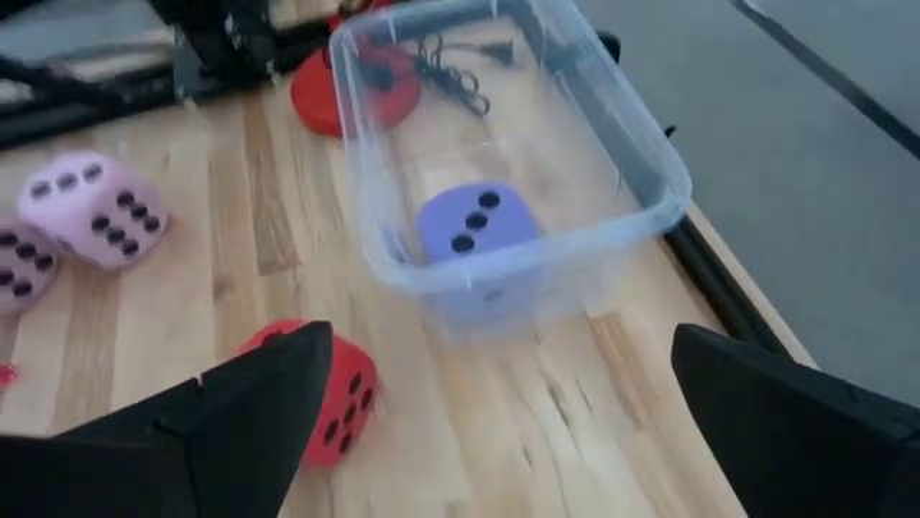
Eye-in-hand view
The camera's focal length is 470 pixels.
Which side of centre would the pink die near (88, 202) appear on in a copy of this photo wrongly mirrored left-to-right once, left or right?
right
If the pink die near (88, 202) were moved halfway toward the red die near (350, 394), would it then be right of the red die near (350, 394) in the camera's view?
no
